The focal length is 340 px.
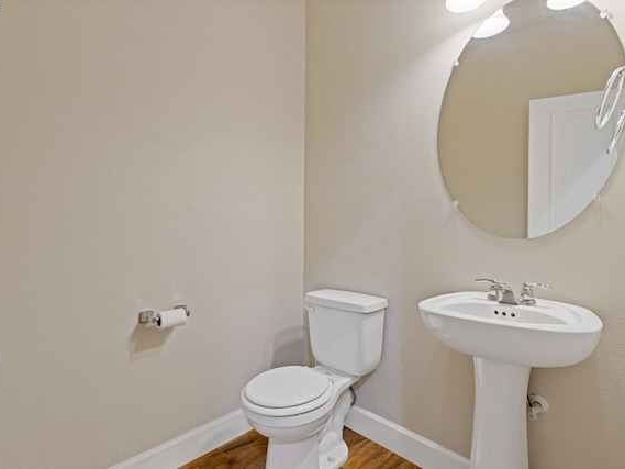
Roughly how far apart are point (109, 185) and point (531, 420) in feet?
6.23

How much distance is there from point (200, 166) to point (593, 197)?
1.60 meters

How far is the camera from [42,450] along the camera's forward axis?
4.07ft

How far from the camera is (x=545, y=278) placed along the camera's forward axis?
1306mm

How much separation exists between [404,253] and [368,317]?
1.18ft

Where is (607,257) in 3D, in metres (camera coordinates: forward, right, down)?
(1.19, 0.99, 0.08)

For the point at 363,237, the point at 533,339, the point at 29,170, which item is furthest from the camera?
the point at 363,237

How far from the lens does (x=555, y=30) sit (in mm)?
1299

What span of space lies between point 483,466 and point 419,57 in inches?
67.3

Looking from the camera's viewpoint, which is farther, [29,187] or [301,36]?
[301,36]

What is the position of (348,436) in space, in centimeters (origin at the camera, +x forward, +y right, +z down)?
(184, 19, 107)

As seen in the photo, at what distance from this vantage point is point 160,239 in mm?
1547

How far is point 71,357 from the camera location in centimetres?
131

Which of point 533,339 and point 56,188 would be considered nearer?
point 533,339

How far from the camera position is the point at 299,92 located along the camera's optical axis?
2.16m

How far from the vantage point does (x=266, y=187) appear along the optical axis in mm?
1974

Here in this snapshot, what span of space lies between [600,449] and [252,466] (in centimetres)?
136

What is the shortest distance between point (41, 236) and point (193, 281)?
0.64m

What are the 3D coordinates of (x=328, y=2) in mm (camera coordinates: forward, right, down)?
(2038, 95, -1368)

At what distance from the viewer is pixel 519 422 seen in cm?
123

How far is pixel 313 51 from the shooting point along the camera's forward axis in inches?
83.9

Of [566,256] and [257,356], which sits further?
[257,356]

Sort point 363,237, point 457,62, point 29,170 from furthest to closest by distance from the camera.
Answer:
point 363,237
point 457,62
point 29,170
